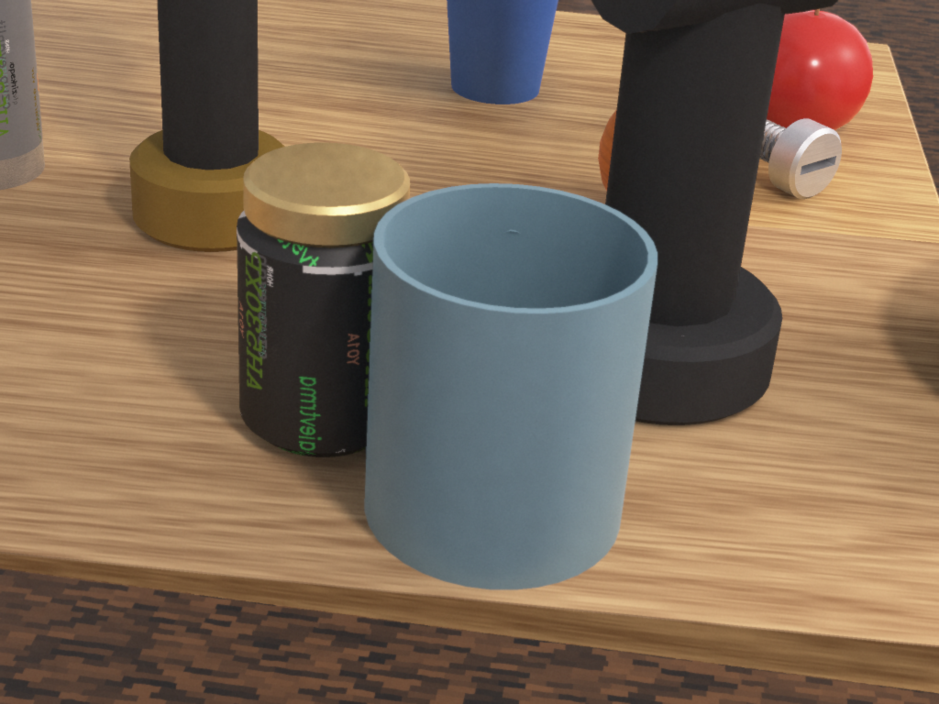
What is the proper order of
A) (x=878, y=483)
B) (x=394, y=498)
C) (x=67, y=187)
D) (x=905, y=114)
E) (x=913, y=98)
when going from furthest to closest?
(x=913, y=98) > (x=905, y=114) > (x=67, y=187) > (x=878, y=483) > (x=394, y=498)

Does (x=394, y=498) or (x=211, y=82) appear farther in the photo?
(x=211, y=82)

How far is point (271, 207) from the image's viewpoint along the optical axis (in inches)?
19.96

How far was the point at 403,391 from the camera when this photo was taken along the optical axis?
47.6 centimetres

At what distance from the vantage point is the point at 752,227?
74.5 cm

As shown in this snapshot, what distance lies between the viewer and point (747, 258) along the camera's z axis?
717mm

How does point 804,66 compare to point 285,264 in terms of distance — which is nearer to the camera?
point 285,264

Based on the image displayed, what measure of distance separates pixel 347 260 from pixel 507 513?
0.331 feet

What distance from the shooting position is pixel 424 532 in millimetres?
495

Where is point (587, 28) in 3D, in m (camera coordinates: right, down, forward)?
(0.076, -0.208, 0.985)

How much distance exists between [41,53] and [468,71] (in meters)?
0.249

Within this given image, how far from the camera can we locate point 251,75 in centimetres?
67.1

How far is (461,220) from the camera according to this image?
1.713ft

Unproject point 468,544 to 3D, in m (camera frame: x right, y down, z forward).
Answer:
(0.000, 0.062, 0.490)

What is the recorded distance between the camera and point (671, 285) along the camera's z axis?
0.576 metres

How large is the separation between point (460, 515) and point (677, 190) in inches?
6.02

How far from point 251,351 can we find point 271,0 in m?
0.511

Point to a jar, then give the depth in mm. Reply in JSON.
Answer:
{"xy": [310, 292], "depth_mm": 515}
